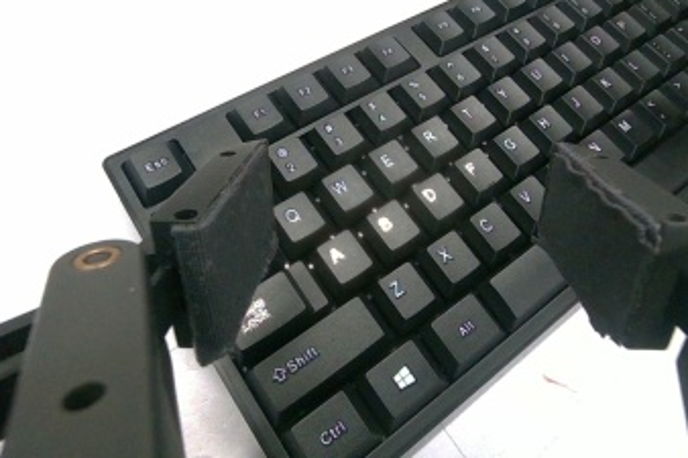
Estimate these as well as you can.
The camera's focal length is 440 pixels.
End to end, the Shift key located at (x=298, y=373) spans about 1.5 in.
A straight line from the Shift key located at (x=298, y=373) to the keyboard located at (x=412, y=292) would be 1.6 in long.
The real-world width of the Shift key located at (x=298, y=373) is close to 0.6 in.
